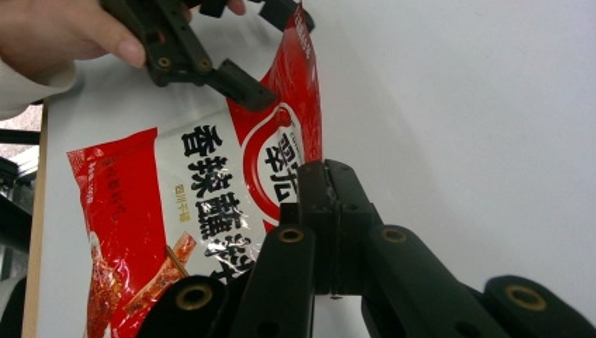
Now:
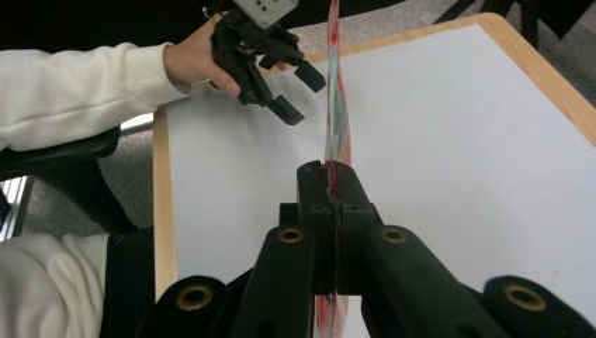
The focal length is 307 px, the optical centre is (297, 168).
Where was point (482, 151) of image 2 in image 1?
[542, 50]
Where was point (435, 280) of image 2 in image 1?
on the gripper
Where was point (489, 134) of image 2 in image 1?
[549, 20]
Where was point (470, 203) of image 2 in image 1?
[539, 144]
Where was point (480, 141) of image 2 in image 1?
[533, 35]
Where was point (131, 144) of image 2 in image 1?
hidden
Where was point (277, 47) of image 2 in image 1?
out of view
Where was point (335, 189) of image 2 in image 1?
on the gripper
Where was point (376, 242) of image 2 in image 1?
on the gripper
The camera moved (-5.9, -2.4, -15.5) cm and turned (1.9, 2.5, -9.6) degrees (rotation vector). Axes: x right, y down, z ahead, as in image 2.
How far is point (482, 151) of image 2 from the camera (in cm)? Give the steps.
Match in image 1: (542, 50)
Lens distortion: small
Without the rotation = (542, 50) rotated by (-1.9, -2.5, 9.6) degrees = (533, 105)
Parallax in x = 533 - 482 = 51 px
Pixels from centre = 533 - 297 = 236 px
Depth = (focal length × move right - pixels from centre × move ahead) / parallax = (307 × (-5.9) - 236 × (-15.5)) / 51 = (-1811.3 - (-3658)) / 51 = 1846.7 / 51 = 36.2 cm
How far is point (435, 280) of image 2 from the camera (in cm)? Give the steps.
Match in image 1: it moves with the camera, so can't triangulate
Depth ≈ 5.7 cm
